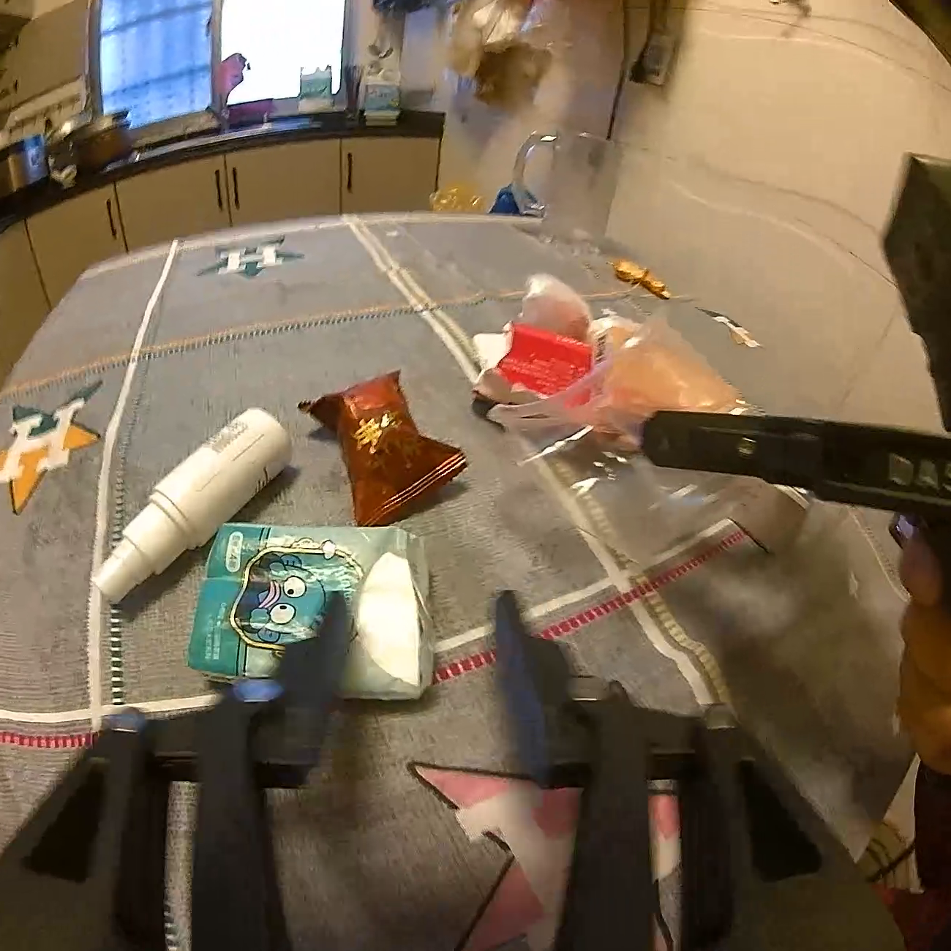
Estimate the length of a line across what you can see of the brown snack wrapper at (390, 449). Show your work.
Actual span ≈ 5.7 cm
Edge pixels: (358, 383), (416, 502)
Span in pixels = √((416 - 358)² + (502 - 383)²) = 132 px
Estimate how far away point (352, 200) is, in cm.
125.2
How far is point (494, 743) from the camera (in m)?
0.124
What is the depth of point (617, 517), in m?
0.192
